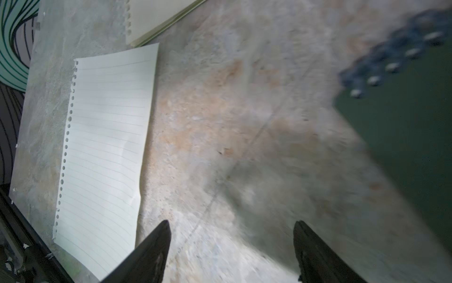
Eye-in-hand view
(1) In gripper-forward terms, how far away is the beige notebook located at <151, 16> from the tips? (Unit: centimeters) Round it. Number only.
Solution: 15
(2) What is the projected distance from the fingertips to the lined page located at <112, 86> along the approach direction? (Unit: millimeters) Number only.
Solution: 137
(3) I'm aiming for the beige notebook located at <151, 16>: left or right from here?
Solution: left
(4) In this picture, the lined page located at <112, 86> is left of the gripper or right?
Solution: left
